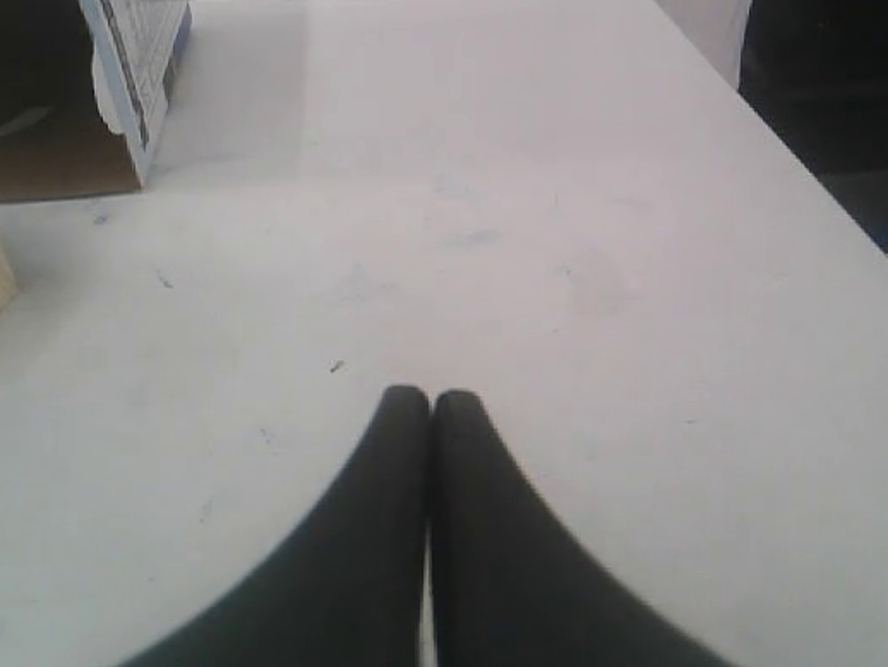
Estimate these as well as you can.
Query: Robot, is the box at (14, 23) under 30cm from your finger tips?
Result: no
